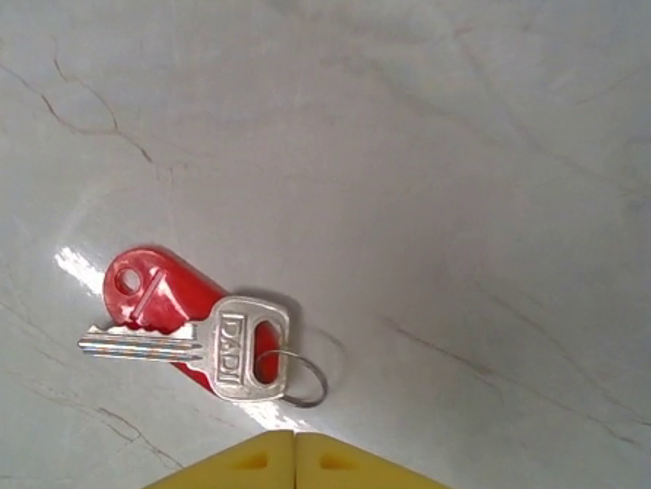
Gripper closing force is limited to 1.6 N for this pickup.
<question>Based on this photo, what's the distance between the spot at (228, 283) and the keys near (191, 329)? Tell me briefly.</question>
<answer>Straight line: 0.6 inches.</answer>
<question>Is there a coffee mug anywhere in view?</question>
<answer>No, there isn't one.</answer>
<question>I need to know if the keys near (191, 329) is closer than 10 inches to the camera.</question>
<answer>yes</answer>
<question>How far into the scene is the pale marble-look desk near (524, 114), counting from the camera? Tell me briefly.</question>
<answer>It's about 4.9 inches away.</answer>
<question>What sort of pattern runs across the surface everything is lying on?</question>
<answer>Marble-like veins, thin and brownish</answer>
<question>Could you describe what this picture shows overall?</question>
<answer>A silver key with a metal ring rests on a red plastic tag, on a shiny pale grey surface. Two yellow gripper fingers poke in at the bottom edge, and the rest of the surface is empty.</answer>
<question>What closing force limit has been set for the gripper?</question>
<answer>1.6 N</answer>
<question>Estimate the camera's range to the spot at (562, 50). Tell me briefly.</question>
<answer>Somewhere near 4.8 inches.</answer>
